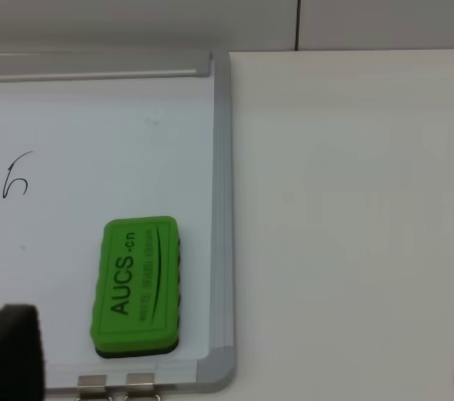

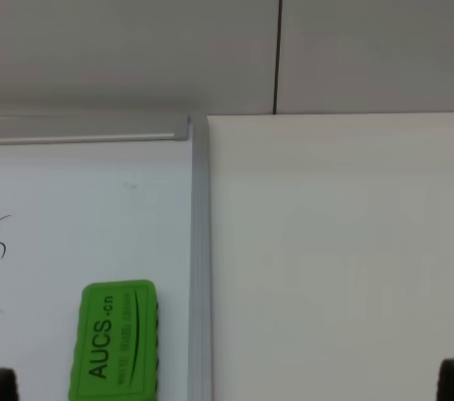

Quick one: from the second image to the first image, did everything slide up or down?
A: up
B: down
A: up
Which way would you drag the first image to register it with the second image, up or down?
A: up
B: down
B: down
